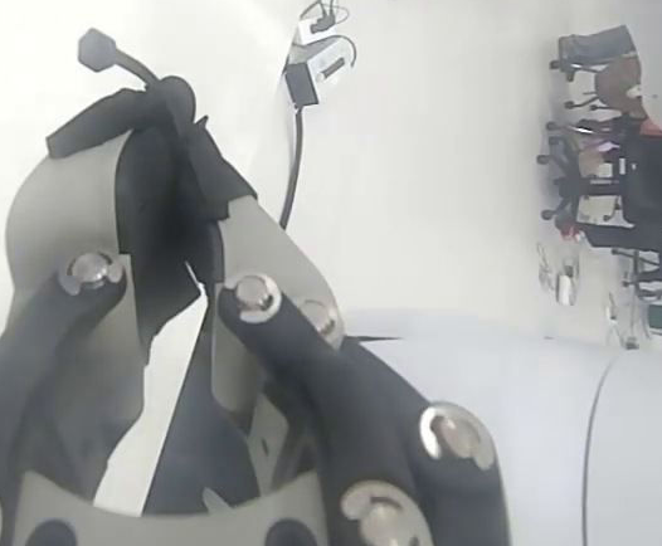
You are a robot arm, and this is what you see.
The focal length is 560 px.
What's the straight distance from the point at (125, 531) over to the point at (509, 156)?
(a) 136.0 inches
(b) 565.2 inches
(c) 277.2 inches
(a) 136.0 inches
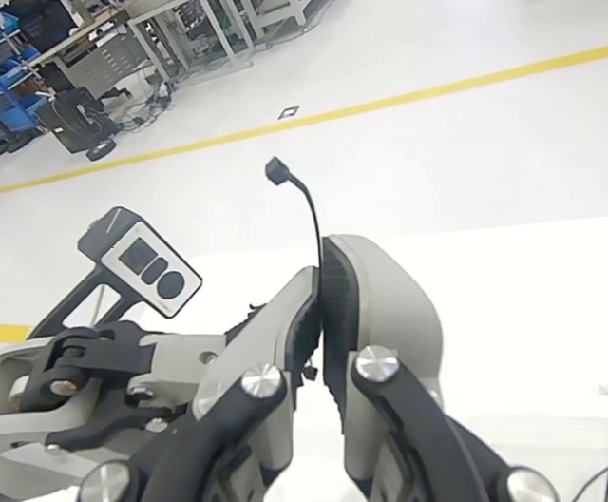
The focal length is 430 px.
What's the straight distance from the point at (460, 36) over to the point at (584, 261)?
(a) 216.7 inches
(b) 99.4 inches
(b) 99.4 inches
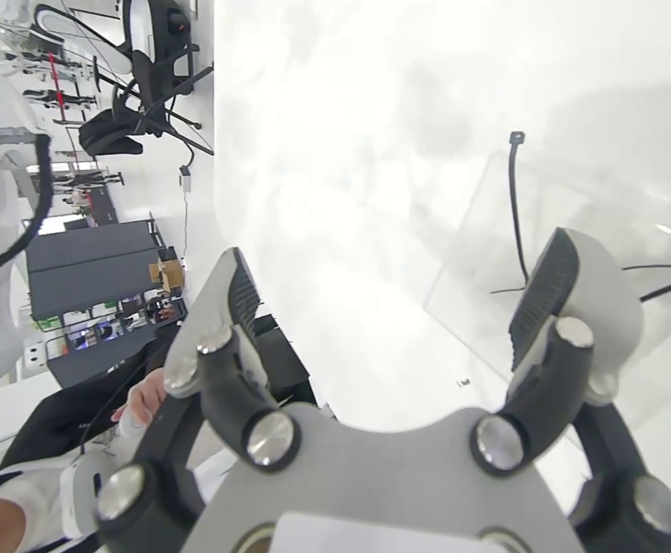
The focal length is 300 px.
What's the straight distance from the point at (102, 305) over to the point at (271, 549)?
(a) 220.9 inches
(b) 131.8 inches
(a) 220.9 inches
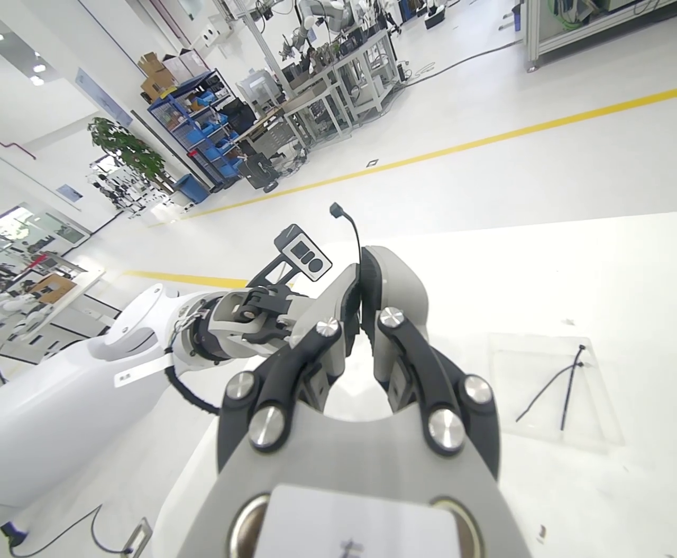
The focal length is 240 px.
What's the straight distance from the point at (170, 42) over to the point at (262, 119)?
(a) 123.1 inches
(b) 537.6 inches
(c) 257.3 inches
(d) 1123.5 inches
(a) 123.1 inches
